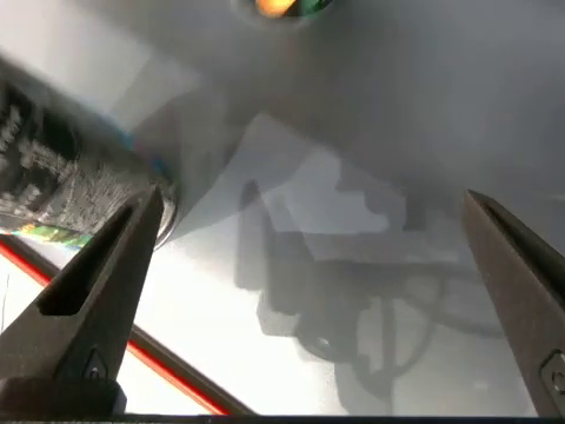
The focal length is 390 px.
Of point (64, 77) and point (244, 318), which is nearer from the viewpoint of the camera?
point (244, 318)

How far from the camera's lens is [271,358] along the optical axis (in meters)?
0.219

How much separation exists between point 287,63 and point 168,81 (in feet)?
0.275

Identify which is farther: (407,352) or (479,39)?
(479,39)

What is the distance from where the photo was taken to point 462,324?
0.716 feet

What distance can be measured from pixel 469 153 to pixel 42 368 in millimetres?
249

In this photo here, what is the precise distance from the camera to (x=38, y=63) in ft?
0.869

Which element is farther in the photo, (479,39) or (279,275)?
(479,39)

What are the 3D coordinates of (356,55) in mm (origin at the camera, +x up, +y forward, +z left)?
(109, 268, -51)

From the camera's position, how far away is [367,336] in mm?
219

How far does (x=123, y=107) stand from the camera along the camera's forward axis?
262mm

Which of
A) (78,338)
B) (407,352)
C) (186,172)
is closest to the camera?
(78,338)

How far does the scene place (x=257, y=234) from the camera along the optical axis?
23.7 cm

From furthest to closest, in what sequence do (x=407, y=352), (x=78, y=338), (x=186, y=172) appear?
(x=186, y=172)
(x=407, y=352)
(x=78, y=338)

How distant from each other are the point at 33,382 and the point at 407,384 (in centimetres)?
19.7

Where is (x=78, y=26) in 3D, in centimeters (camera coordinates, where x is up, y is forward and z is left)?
(13.1, 27.1, 14.4)

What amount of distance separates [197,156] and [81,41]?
0.389 feet

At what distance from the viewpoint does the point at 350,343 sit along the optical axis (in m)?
0.219

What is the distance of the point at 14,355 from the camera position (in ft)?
0.224

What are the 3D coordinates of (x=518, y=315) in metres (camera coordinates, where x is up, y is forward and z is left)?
(-0.025, 0.092, -0.057)

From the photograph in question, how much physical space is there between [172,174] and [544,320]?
0.713 feet

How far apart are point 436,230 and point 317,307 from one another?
0.086m

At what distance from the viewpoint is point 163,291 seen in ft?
0.760
